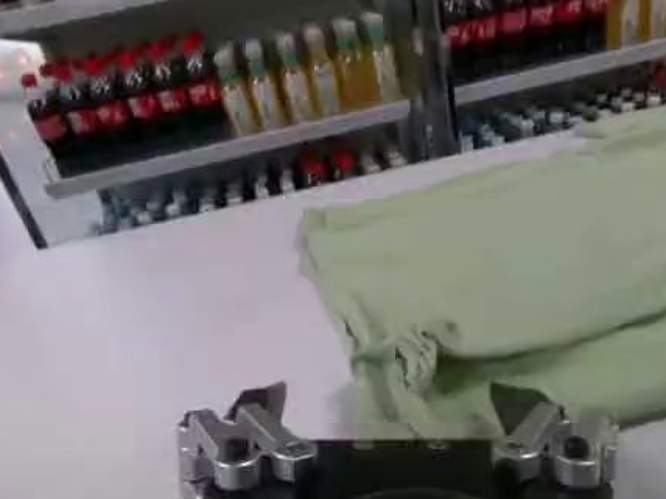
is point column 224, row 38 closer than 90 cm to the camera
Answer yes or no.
No.
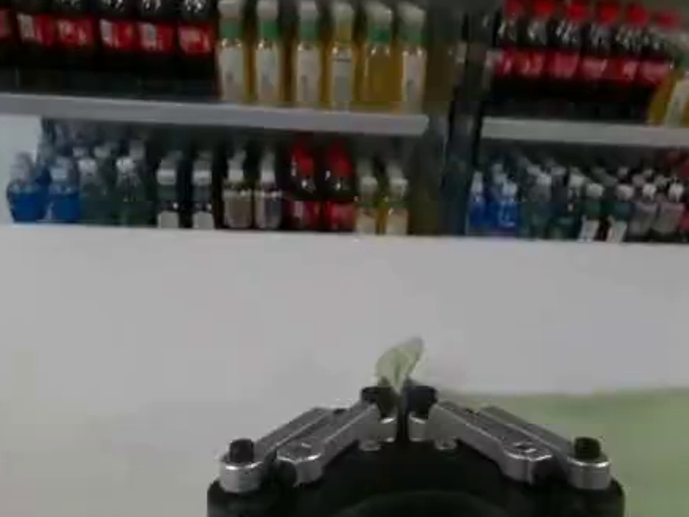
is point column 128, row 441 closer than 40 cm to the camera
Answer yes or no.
Yes.
